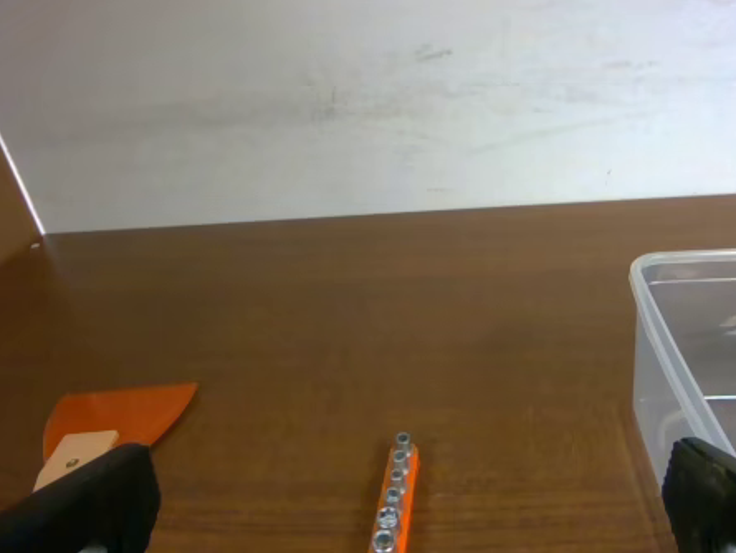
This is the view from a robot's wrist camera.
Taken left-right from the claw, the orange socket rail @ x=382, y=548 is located 1.4 centimeters to the left.
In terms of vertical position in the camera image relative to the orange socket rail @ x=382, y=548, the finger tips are further up.
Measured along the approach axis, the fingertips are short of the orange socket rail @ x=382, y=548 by 9.3 centimeters.
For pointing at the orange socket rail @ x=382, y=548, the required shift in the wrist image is down.
